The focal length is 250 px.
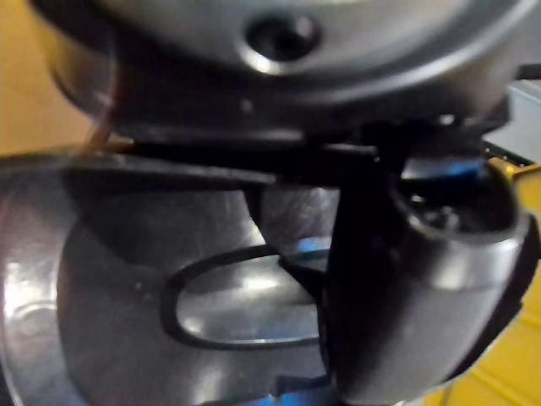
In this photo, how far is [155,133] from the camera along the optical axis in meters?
0.046

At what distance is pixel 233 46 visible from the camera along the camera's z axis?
0.135 feet

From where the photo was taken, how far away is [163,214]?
6.8cm

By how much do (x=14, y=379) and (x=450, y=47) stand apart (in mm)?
121

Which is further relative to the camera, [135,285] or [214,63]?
[135,285]

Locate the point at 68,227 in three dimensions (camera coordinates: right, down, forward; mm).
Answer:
(-55, 3, 65)

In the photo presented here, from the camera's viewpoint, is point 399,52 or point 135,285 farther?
point 135,285

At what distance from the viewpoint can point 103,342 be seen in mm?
74

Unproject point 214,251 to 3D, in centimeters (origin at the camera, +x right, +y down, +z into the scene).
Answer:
(-2.0, 1.0, 7.4)

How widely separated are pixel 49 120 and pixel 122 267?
3.87 inches

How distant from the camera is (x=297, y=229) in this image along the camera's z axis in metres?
0.073

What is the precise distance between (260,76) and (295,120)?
10 mm

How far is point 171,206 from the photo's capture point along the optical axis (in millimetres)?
67

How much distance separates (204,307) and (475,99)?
0.094 metres

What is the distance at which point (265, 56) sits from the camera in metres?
0.044

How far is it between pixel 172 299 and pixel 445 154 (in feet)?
0.257

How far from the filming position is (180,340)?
8.1 cm

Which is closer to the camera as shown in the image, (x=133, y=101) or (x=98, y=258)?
(x=133, y=101)

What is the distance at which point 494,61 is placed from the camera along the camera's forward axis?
7.4 cm

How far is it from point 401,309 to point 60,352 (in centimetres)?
8.8

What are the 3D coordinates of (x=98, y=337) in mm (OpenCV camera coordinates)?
(-54, 36, 73)
